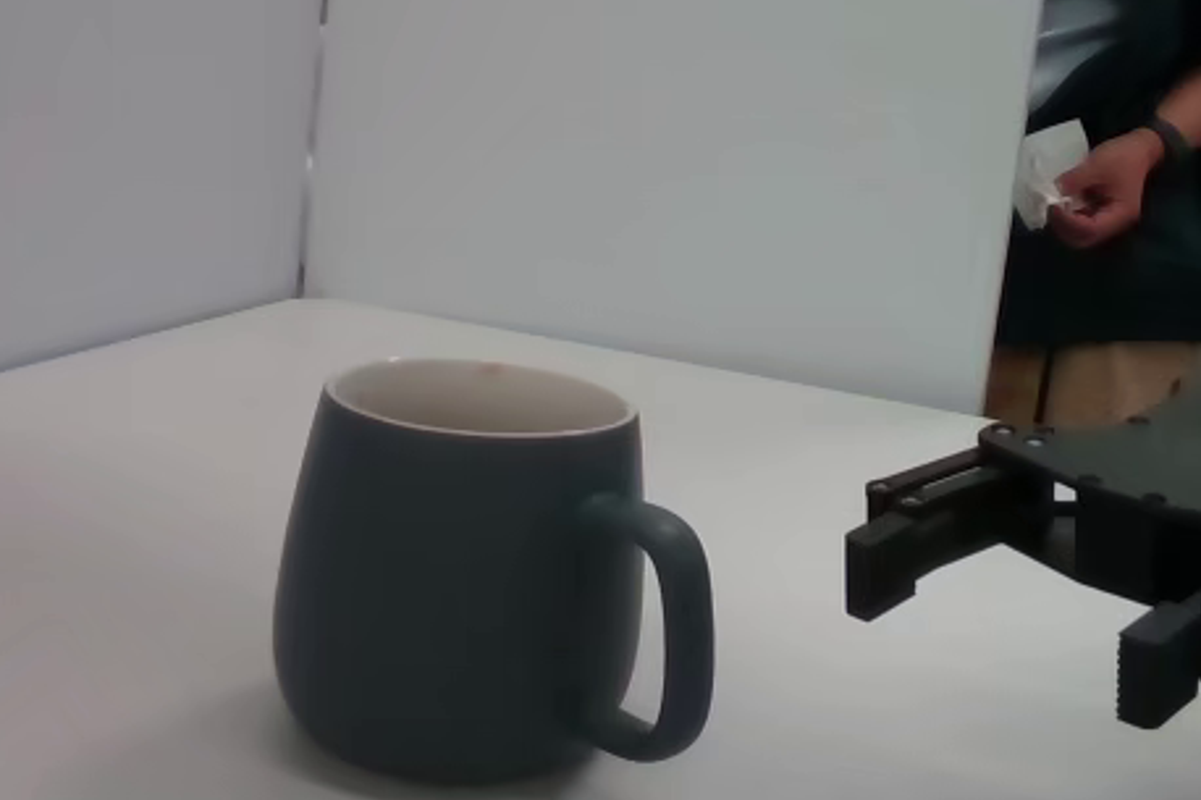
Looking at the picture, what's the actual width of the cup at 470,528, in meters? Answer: approx. 0.104 m
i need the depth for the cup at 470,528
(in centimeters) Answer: approx. 36.9 cm
